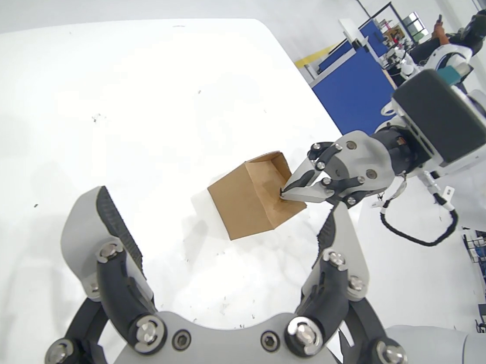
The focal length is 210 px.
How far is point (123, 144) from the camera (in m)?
0.242
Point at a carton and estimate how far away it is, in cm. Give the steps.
Position in the image: (246, 203)
Endpoints: (242, 164), (271, 230)
Size in the image = √((271 - 242)² + (230 - 164)²) = 72 px
Real size ≈ 8.0 cm
Distance = focal length × real size / size in the image = 210 × 8.0 / 72 = 23.3 cm
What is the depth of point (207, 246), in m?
0.261
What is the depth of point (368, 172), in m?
0.221
